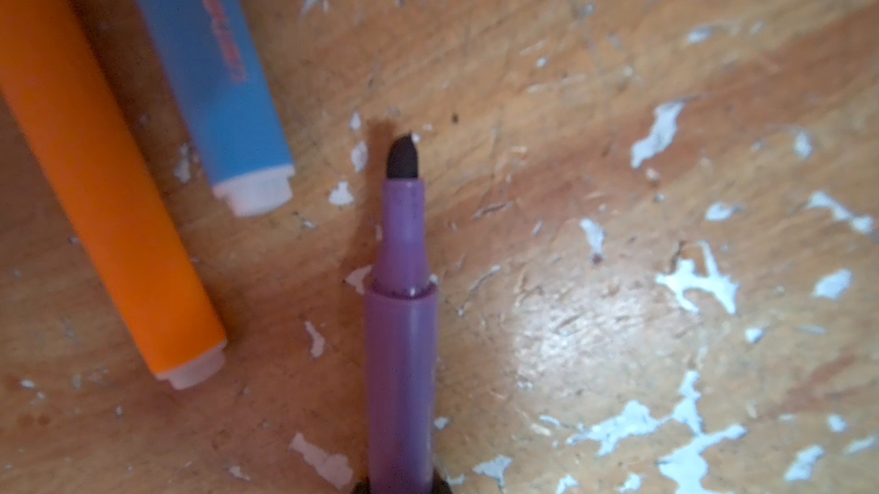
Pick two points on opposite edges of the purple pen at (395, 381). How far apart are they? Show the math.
True size ≈ 1.5 cm
Edge pixels: (365, 381), (434, 381)
Size in the image = 434 - 365 = 69 px
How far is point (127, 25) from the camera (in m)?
0.067
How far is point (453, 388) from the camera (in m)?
0.087
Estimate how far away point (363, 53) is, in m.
0.067
